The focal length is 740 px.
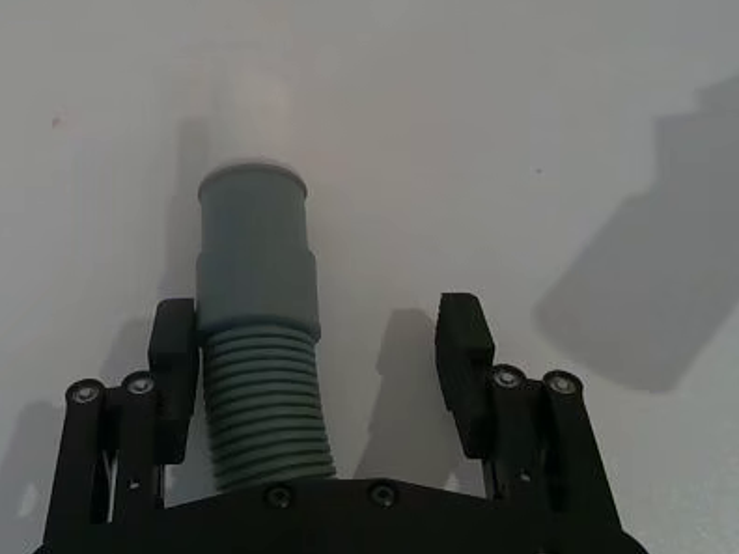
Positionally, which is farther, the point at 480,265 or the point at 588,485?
the point at 480,265

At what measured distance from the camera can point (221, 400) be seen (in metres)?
0.158

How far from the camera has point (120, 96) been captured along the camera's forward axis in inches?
8.56

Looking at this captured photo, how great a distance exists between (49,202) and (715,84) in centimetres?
19.7

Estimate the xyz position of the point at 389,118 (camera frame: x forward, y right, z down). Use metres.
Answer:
(0.216, 0.005, -0.047)

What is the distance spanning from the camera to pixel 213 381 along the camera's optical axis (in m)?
0.159

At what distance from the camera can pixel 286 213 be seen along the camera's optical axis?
0.174 m

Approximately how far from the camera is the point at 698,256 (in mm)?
203

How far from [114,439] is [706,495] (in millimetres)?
135

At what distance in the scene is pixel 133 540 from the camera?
10.8 cm

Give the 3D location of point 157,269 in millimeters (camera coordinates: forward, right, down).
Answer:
(200, -59, -2)

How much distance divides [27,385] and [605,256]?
156mm

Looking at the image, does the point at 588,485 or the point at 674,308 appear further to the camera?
the point at 674,308

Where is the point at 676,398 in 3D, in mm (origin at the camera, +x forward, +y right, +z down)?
(189, 74, 29)

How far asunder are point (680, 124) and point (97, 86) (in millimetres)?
172

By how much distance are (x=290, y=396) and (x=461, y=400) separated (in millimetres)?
36

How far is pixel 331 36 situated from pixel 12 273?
4.68 inches

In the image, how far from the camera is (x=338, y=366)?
0.191m

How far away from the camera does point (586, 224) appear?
8.06 inches

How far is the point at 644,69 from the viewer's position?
22.2 cm
